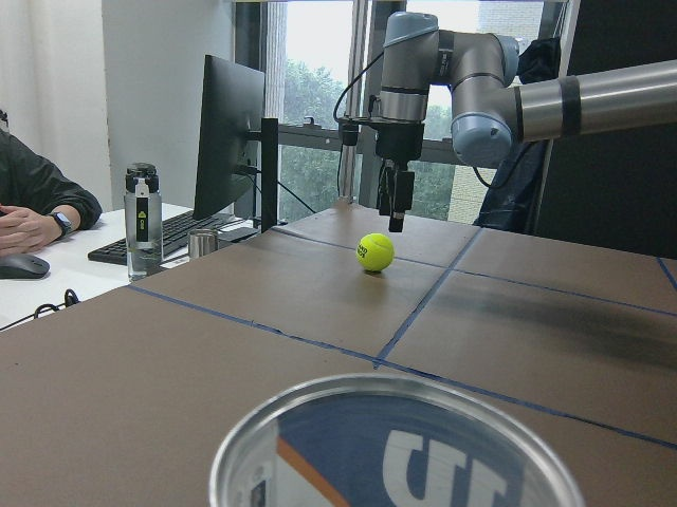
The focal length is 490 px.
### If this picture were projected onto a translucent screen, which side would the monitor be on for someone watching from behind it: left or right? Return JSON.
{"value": "right"}

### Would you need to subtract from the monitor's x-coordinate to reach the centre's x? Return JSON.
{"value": "no"}

